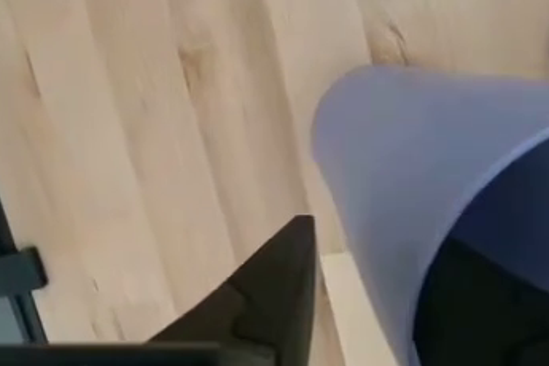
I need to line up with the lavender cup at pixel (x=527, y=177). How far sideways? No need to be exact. Estimate: 2 in to the right.
